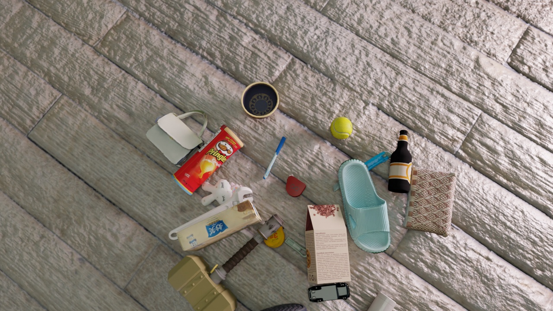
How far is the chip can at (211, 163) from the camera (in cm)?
115.8
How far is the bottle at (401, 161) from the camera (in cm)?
114.4
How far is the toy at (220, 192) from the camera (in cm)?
115.9
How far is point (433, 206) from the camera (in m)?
1.099
